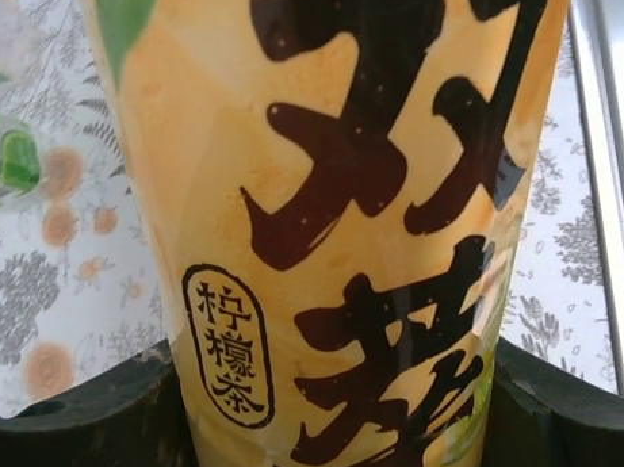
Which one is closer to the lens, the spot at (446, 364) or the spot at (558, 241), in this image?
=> The spot at (446, 364)
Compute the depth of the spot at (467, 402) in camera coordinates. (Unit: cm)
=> Roughly 8.1 cm
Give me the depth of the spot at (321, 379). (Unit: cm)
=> Roughly 6.8 cm
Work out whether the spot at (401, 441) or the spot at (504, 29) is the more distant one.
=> The spot at (401, 441)
